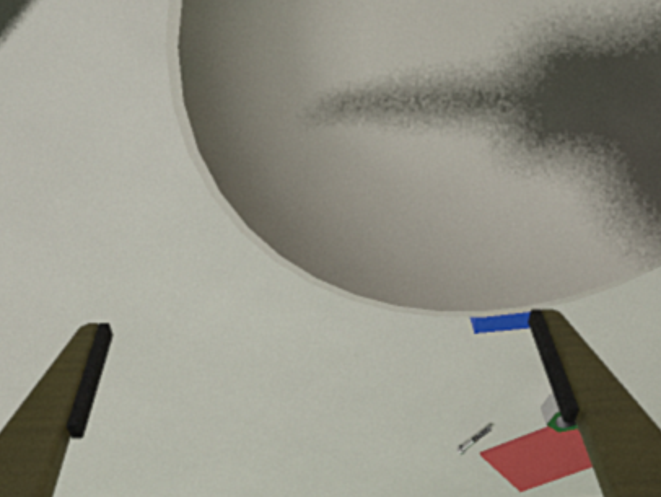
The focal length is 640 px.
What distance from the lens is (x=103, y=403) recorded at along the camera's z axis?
0.318m

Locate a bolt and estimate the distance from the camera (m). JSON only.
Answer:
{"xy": [472, 440], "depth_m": 0.349}

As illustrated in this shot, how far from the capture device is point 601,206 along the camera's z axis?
8.75 inches

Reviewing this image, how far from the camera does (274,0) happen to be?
0.173m

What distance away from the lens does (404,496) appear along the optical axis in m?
0.393

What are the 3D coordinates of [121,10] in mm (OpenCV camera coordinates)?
(-62, -71, 186)

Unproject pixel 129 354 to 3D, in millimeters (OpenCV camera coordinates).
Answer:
(-91, 47, 293)

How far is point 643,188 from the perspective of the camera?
0.216 m

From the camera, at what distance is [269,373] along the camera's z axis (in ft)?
1.010

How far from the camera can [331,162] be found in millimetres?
213

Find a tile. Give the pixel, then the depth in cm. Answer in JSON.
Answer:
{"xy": [539, 458], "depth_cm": 36.6}

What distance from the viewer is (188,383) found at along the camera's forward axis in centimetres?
31.0
